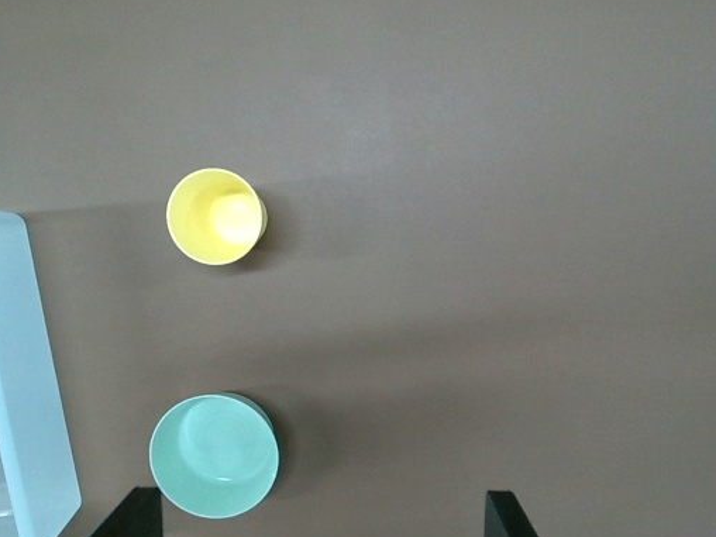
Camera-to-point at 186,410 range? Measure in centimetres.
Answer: About 52.8 cm
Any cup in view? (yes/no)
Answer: Yes
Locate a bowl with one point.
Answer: 214,455
